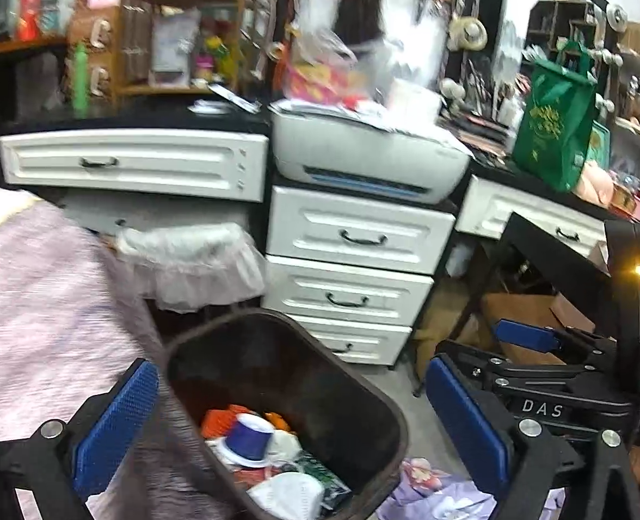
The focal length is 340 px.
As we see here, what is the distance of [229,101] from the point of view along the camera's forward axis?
720mm

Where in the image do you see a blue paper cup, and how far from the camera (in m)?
(252, 440), 0.457 m

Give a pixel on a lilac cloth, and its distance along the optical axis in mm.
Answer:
(437,513), 594 mm

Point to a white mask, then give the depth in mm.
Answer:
(290, 494), 393 mm

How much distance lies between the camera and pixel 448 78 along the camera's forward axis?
898mm

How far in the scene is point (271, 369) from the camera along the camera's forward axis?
1.698 ft

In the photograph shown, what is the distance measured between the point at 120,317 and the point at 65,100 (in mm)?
1123

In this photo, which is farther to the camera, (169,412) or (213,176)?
(213,176)

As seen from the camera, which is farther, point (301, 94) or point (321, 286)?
point (321, 286)

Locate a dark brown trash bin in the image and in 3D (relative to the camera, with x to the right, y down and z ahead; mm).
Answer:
(361, 388), at (54, 162, 398)

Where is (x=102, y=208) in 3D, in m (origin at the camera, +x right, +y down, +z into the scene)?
(-0.649, -0.158, 0.843)

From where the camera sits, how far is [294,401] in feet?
1.729

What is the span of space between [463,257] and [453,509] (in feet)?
2.654

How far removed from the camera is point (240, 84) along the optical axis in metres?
0.760

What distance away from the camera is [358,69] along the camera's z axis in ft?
2.247

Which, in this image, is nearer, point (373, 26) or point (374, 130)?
point (374, 130)

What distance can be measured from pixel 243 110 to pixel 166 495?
733 mm

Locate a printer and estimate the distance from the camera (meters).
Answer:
[367, 154], 0.635 meters

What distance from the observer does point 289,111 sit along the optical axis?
23.74 inches

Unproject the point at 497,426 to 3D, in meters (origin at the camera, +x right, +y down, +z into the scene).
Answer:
(0.047, 0.043, 0.070)

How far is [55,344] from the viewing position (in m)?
0.165

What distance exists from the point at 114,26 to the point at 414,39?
925mm
